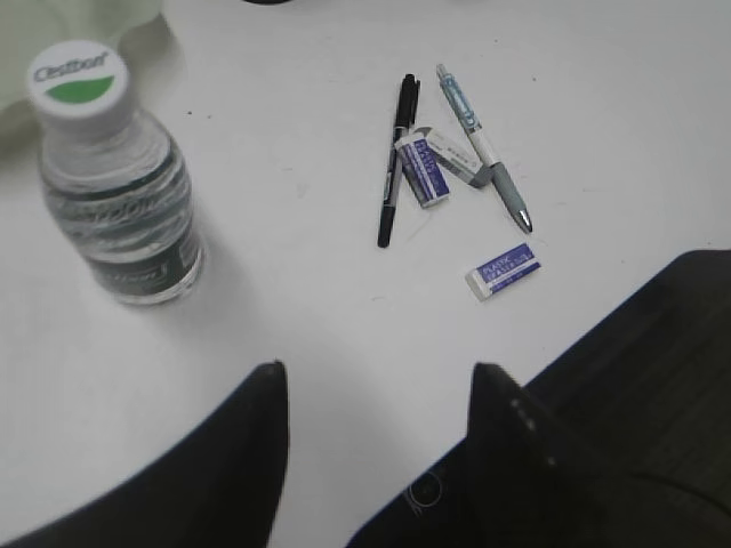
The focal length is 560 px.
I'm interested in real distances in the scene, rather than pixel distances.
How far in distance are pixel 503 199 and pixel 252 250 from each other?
0.18 meters

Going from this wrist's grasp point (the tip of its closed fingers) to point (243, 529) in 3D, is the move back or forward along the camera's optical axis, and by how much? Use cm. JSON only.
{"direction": "back", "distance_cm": 3.3}

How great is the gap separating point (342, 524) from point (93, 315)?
0.18 meters

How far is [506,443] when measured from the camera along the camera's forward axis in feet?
0.30

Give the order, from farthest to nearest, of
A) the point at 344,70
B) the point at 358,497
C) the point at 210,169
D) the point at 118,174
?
the point at 344,70 > the point at 210,169 > the point at 358,497 > the point at 118,174

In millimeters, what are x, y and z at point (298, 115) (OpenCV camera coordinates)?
(-47, -95, 392)

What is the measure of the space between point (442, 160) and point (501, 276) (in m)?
0.09

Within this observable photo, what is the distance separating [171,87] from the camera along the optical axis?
1.251ft

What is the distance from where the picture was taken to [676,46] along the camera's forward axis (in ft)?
1.61

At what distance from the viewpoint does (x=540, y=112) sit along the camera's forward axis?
1.428 ft

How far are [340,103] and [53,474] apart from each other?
11.22 inches

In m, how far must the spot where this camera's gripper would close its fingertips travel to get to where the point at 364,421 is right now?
0.22

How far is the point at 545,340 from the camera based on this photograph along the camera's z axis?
367 mm

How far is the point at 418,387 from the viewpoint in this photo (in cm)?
34.0

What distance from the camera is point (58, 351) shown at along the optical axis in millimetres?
307

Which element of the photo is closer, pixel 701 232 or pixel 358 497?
pixel 358 497

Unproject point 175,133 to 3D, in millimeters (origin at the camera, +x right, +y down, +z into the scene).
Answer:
(-125, -78, 369)

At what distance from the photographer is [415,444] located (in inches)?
12.88

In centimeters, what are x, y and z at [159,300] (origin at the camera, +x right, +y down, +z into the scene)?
(-11.8, 2.7, 32.1)

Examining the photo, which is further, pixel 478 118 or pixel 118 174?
pixel 478 118

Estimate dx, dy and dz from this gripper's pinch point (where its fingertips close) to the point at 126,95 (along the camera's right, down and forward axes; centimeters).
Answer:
(-8.2, -8.8, 6.8)

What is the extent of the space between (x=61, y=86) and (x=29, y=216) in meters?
0.18

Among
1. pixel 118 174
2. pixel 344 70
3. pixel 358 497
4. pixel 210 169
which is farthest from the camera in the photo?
pixel 344 70

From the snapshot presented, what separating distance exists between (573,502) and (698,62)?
53.0 centimetres

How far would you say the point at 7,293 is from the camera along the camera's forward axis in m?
0.31

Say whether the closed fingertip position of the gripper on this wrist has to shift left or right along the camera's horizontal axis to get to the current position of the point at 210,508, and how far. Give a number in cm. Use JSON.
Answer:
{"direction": "left", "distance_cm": 2.2}
